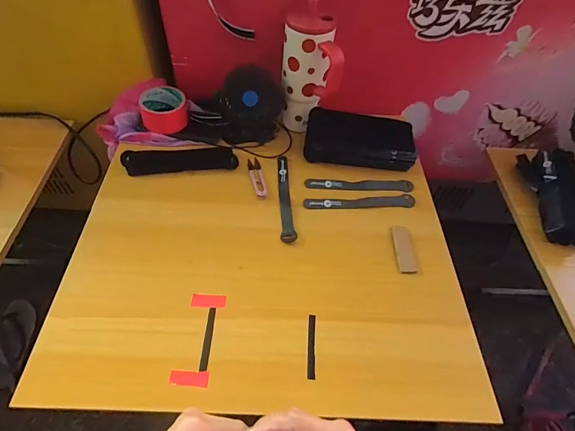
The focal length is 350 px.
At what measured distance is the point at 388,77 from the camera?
71.7 centimetres

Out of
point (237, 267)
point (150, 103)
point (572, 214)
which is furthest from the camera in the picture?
point (150, 103)

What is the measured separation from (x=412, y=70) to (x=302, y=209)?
36.9 cm

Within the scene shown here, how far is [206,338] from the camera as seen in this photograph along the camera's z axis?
1.529 feet

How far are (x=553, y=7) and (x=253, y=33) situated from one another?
20.22 inches

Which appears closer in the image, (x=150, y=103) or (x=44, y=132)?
(x=150, y=103)

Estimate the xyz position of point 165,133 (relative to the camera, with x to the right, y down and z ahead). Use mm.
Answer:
(-240, -160, 675)

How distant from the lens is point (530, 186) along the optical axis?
0.716 meters

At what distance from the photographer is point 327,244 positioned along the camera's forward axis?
563 millimetres

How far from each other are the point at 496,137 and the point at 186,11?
729mm

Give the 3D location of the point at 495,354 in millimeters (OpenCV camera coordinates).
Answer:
(617, 415, 1060)

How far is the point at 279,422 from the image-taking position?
0.271 m

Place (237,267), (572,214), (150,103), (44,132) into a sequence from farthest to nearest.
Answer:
(44,132)
(150,103)
(572,214)
(237,267)

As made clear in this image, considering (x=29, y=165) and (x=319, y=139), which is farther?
(x=29, y=165)

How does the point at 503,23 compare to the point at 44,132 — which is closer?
the point at 503,23

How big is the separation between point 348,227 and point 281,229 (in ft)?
0.370

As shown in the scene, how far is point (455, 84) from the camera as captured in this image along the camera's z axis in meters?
0.734

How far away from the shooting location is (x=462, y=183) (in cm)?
120.7

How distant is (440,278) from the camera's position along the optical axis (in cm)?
53.9

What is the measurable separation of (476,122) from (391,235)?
1.361 ft

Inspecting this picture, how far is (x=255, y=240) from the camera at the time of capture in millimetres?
558

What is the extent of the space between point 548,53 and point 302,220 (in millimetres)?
560

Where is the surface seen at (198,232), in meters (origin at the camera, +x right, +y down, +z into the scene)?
(-0.144, 0.027, 0.557)
